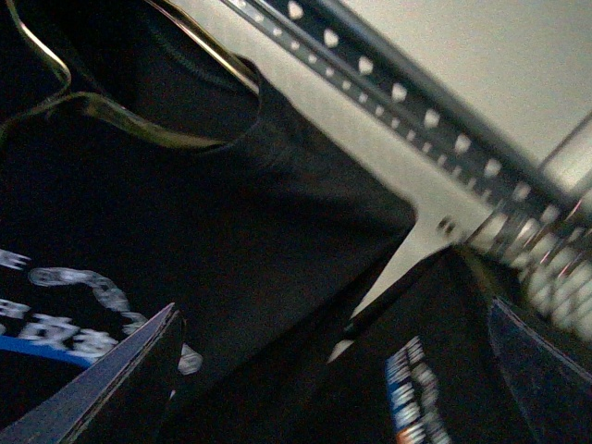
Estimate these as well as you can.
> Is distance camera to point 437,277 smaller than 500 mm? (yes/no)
No
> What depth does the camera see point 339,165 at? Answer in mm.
202 mm
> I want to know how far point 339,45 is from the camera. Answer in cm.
42.0 cm
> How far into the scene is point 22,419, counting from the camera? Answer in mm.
62 mm
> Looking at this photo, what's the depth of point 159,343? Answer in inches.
3.3 in
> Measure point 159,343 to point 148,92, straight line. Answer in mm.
161 mm
